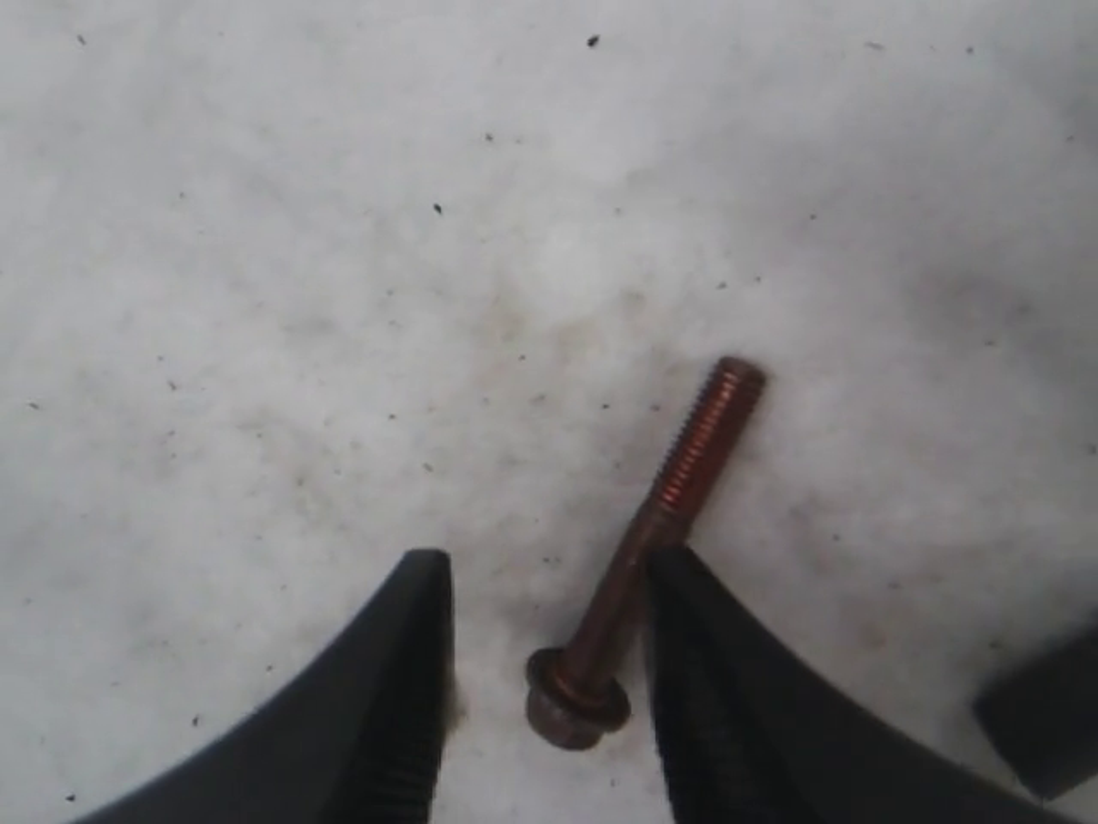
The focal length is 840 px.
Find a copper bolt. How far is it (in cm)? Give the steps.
Location: (668, 508)
Opposite edges: (555, 743), (709, 374)
Apparent size = √((709 − 555)² + (743 − 374)²) = 400 px
True size ≈ 7.1 cm
Depth = focal length × true size / apparent size = 840 × 7.1 / 400 = 14.9 cm
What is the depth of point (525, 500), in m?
0.156
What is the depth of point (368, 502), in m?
0.160
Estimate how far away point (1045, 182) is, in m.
0.131
